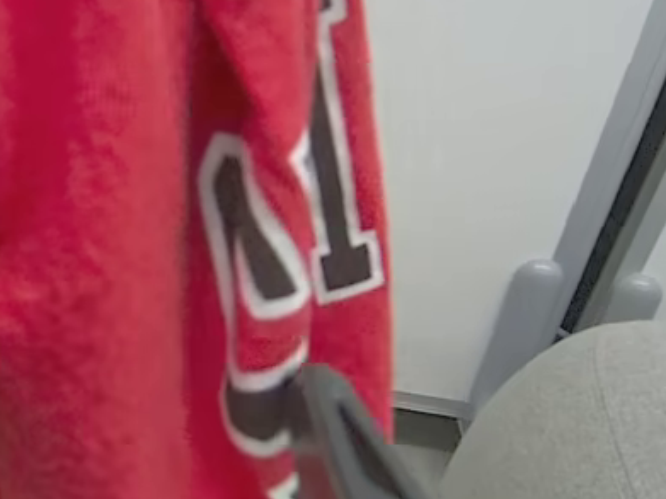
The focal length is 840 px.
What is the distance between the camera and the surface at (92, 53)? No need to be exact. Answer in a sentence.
Looking through the camera, the surface at (92, 53) is about 0.08 meters away.
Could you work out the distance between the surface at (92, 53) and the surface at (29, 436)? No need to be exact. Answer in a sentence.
Measured point to point, the surface at (92, 53) and the surface at (29, 436) are 0.04 meters apart.
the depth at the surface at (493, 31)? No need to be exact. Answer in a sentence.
Measured from the camera, the surface at (493, 31) is 0.67 meters away.
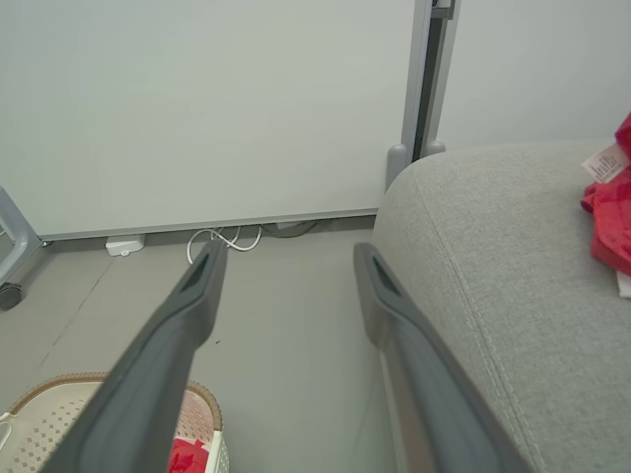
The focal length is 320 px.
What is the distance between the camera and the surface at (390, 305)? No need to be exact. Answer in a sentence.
Looking through the camera, the surface at (390, 305) is about 0.08 meters away.
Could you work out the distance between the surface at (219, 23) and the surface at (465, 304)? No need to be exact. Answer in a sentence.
Measured point to point, the surface at (219, 23) and the surface at (465, 304) are 0.57 meters apart.
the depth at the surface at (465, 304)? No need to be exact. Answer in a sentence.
Measured from the camera, the surface at (465, 304) is 0.25 meters away.
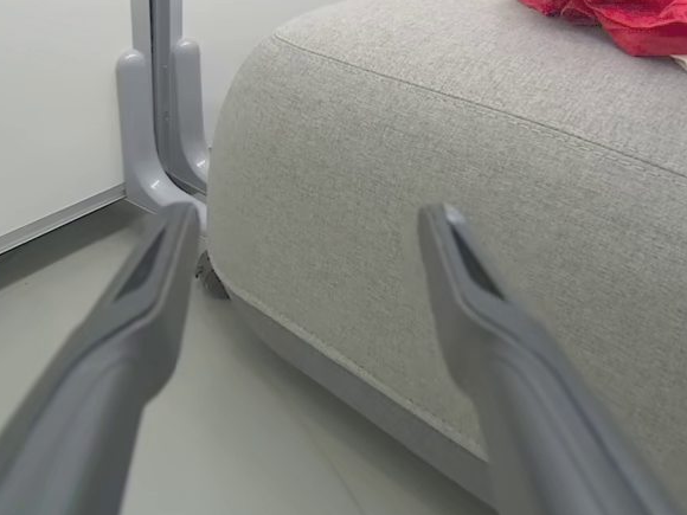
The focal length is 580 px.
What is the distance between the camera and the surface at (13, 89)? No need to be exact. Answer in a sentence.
Looking through the camera, the surface at (13, 89) is about 0.51 meters away.
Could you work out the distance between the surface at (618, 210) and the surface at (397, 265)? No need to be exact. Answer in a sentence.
Measured point to point, the surface at (618, 210) and the surface at (397, 265) are 0.13 meters apart.
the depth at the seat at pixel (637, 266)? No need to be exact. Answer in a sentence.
Measured from the camera, the seat at pixel (637, 266) is 0.28 meters away.
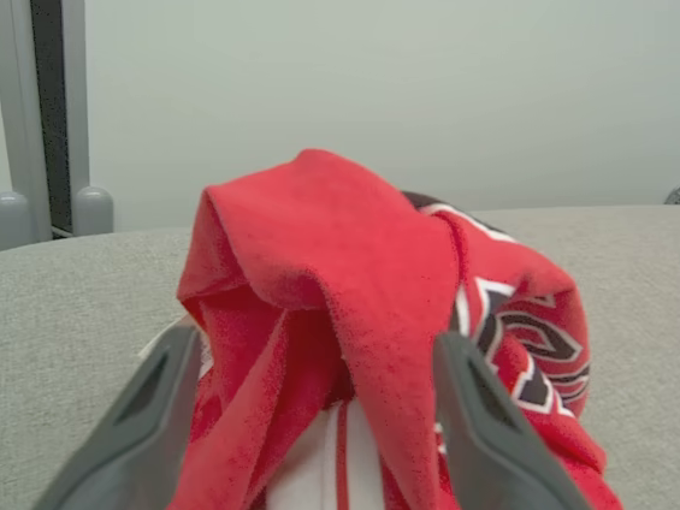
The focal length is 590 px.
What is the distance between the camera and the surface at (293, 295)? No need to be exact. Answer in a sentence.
Looking through the camera, the surface at (293, 295) is about 0.13 meters away.
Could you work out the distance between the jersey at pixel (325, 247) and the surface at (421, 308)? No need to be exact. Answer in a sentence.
Measured point to point, the jersey at pixel (325, 247) and the surface at (421, 308) are 0.03 meters apart.
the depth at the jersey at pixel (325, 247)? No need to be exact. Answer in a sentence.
Measured from the camera, the jersey at pixel (325, 247) is 0.14 meters away.
